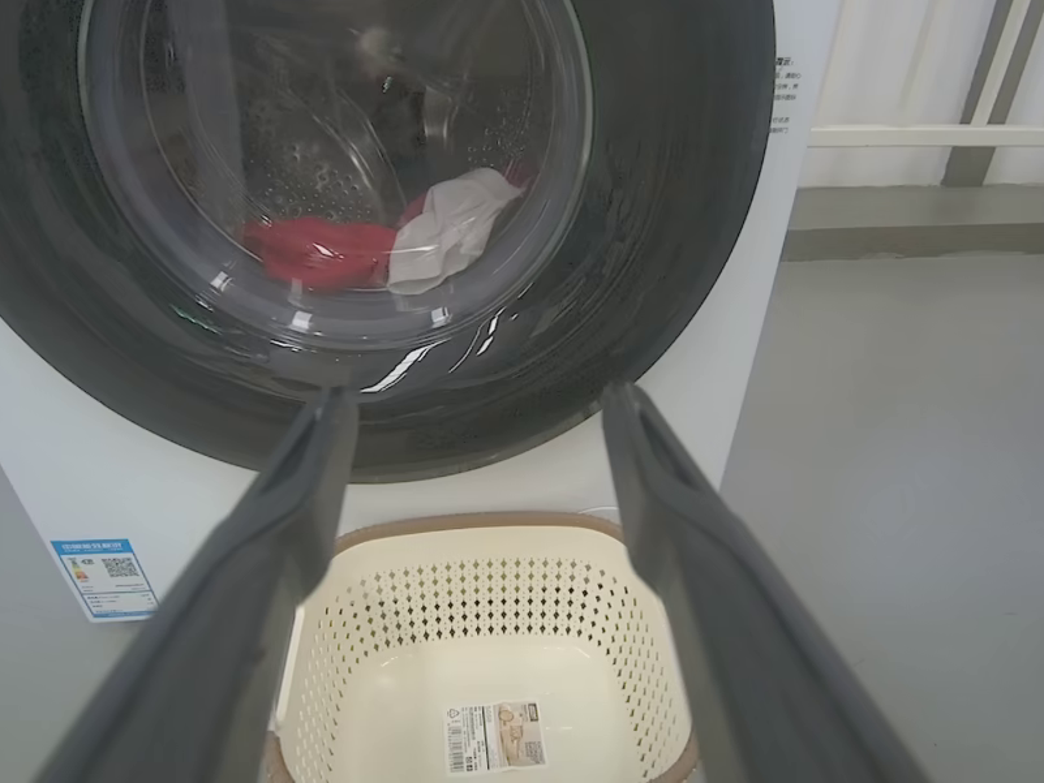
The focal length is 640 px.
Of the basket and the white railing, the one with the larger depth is the white railing.
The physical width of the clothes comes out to 5.7 centimeters.
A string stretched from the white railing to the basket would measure 144.6 centimeters.
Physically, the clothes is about 11.4 centimeters in length.
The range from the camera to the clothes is 51.0 centimeters.
